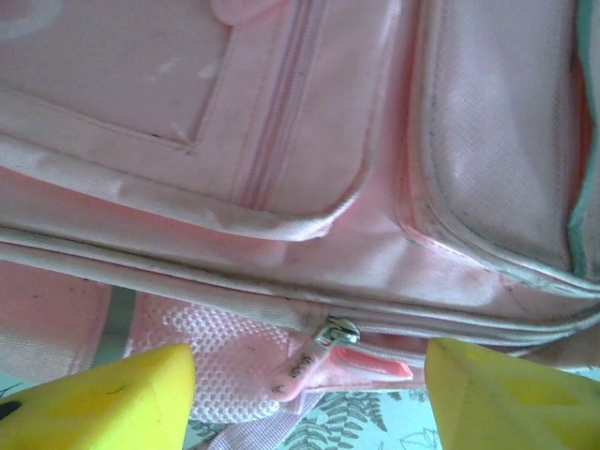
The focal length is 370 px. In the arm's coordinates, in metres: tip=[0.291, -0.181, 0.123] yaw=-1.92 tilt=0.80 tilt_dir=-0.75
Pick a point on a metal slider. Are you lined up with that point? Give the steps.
Metal slider: at (336, 333)
Where the gripper would land, going straight down: (255, 348)
Error right in the image ≈ 0.025 m
Error up in the image ≈ 0.006 m
Image right, in the arm's axes = (cos(yaw), sin(yaw)) = (cos(-1.92), sin(-1.92)) = (-0.342, -0.940)
Image up, in the arm's axes = (-sin(yaw), cos(yaw)) = (0.940, -0.342)
Move = error right · image right + error up · image up = 0.025 · (-0.342, -0.940) + 0.006 · (0.940, -0.342) = (-0.003, -0.026) m
Goal = tip + move = (0.291, -0.181) + (-0.003, -0.026) = (0.288, -0.207) m
Distance to move = √((-0.003)² + (-0.026)²) = 0.026 m
Lined up (within 0.02 m)? 0.026 ≥ 0.02, so no
